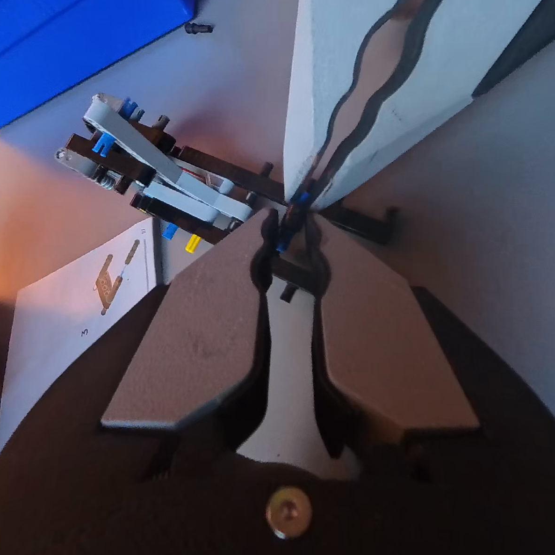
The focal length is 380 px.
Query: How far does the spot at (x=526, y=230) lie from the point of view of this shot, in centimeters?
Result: I'd say 13.3 cm.
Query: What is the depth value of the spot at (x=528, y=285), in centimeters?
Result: About 12.8 cm.
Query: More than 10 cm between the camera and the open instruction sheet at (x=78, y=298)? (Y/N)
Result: Y.
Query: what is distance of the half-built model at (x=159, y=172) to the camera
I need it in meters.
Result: The camera is 0.163 m from the half-built model at (x=159, y=172).
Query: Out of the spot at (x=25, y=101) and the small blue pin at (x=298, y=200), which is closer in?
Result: I'd say the small blue pin at (x=298, y=200).
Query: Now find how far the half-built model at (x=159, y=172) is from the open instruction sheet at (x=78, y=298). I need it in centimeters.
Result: Just about 12.0 cm.
